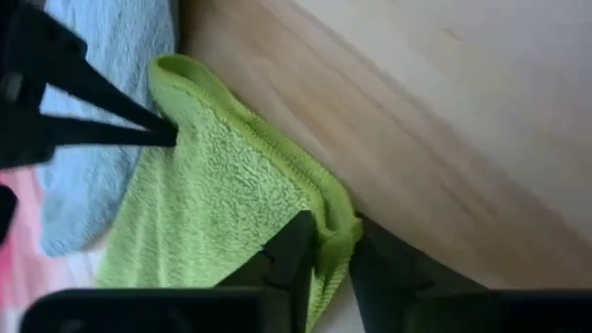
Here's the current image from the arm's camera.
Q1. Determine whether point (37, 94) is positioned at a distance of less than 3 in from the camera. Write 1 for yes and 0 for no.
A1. 0

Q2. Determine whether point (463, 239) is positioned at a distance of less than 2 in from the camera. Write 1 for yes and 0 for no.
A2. 0

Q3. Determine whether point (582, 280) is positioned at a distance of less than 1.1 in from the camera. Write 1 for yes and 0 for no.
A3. 0

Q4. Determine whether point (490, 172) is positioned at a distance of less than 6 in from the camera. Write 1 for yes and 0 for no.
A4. 1

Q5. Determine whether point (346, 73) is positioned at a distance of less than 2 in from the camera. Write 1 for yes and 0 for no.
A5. 0

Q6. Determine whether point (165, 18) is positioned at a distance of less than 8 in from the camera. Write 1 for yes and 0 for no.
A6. 1

